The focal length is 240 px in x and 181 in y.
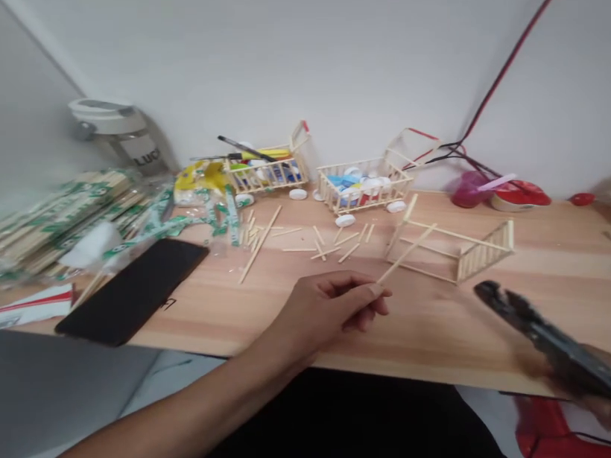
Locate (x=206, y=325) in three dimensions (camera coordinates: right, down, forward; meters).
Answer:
(-0.106, 0.138, 0.280)

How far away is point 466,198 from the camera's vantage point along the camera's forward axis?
399 mm

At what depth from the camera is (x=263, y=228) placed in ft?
1.302

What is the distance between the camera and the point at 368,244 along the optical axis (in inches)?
14.17

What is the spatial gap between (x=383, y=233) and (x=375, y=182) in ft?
0.363

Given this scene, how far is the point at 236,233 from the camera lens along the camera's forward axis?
38.4 centimetres

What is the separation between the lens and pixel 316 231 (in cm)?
38.4

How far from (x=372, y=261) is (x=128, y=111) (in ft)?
1.541

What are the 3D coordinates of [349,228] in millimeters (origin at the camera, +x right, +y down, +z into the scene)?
(74, -2, 387)

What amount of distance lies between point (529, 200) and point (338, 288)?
0.446 m

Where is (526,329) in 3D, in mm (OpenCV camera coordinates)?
(182, 109, 187)

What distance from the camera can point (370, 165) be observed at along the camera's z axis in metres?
0.406

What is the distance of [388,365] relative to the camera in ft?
0.798

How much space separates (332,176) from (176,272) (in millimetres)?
300

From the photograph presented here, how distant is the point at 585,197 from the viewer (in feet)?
1.296

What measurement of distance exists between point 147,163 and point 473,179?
1.941 ft

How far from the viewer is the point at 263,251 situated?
14.22 inches
